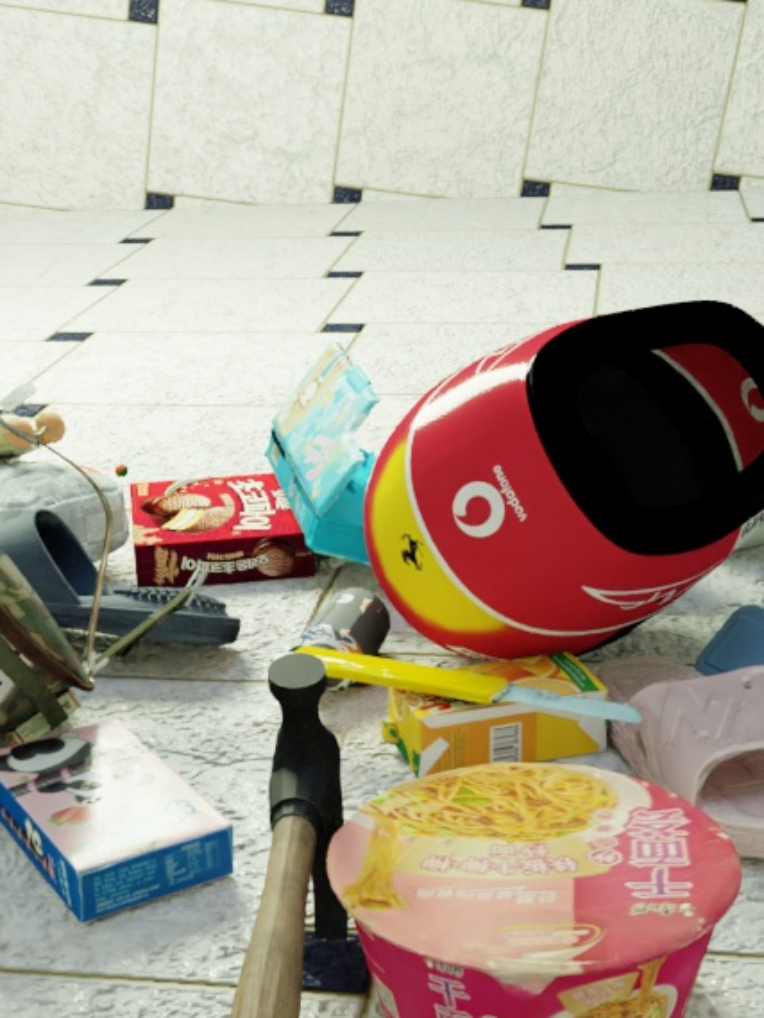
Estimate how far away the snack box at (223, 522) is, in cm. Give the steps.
Edges: (130, 542), (301, 529)
Actual span ~ 13.4 cm
Span in the image = sqrt((301 - 130)**2 + (542 - 529)**2) = 171 px
Focal length ~ 1640 px
Distance = focal length * actual span / span in the image = 1640 * 13.4 / 171 = 128.5 cm
